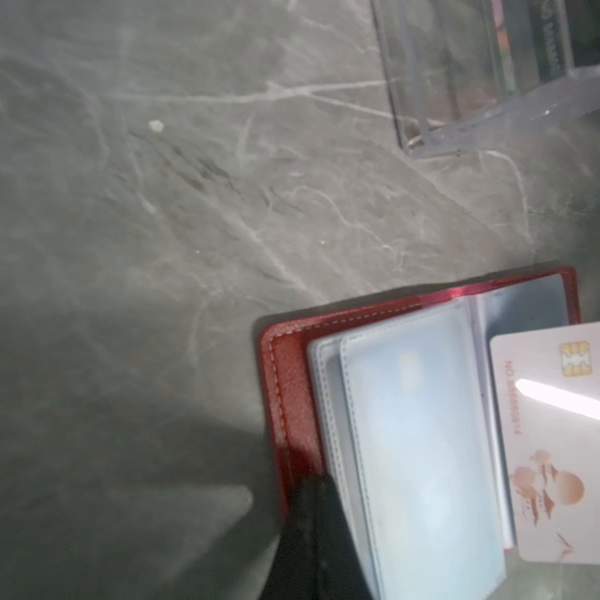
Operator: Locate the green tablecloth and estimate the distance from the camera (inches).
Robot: I don't see the green tablecloth anywhere in the frame.
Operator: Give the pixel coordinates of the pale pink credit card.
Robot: (585, 468)
